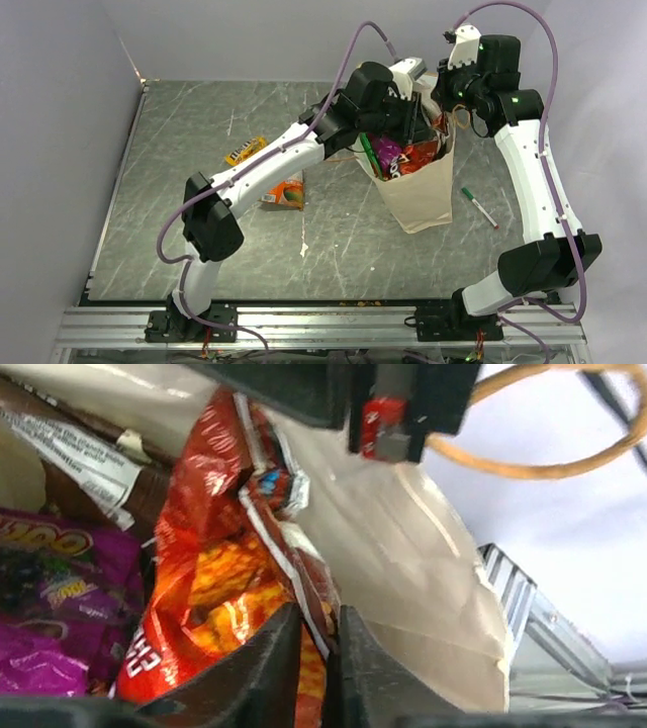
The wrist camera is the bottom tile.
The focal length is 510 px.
- The red-orange snack packet at 206,590 sits on which side of the fingers, left or right?
= left
- How far apart sideways are the gripper tips and the purple packet at 17,617, and in what direction (centimeters)? No need to be exact. Number only. Count right as positive.
= -16
- Please estimate the fingertips' distance from the brown packet at 67,447. (Unit: centimeters) No need to be exact. Number only.
= 14
- How far must you still advance to be level with the red-orange snack packet at 206,590 (centimeters)? No need to be exact. Number only.
= 2
